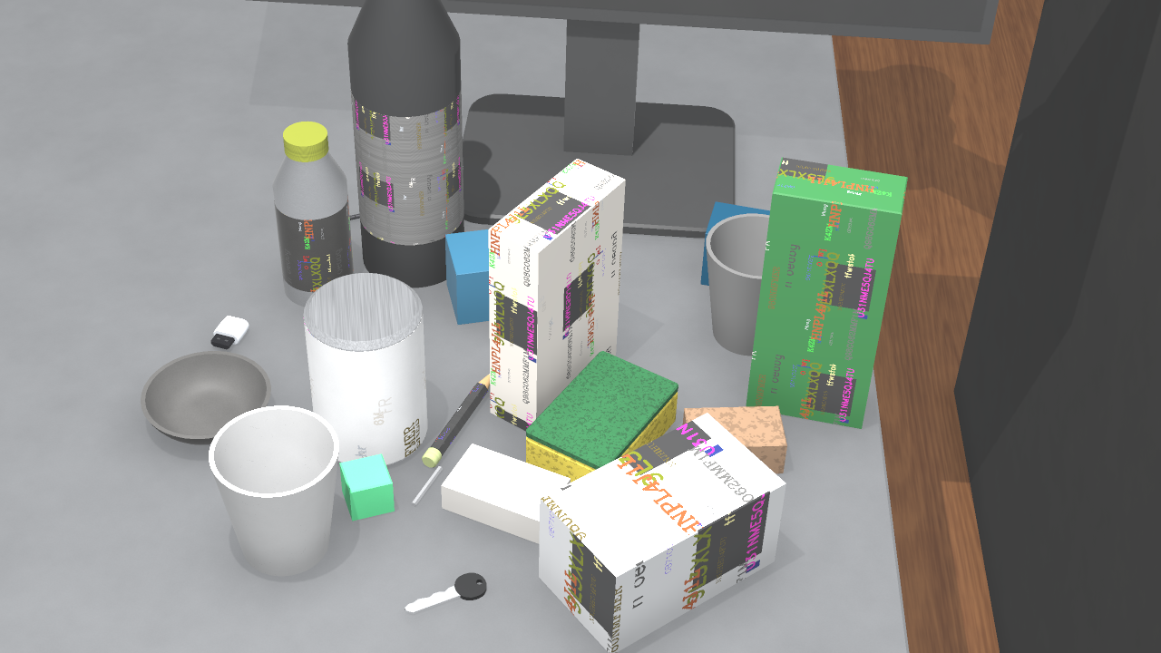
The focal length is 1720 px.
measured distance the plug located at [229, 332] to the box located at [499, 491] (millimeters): 251
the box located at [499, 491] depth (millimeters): 1079
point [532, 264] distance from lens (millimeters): 1053
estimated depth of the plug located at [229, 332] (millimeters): 1203
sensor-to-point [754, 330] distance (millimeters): 1194
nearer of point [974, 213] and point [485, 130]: point [485, 130]
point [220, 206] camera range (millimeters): 1328
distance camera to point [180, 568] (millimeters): 1053
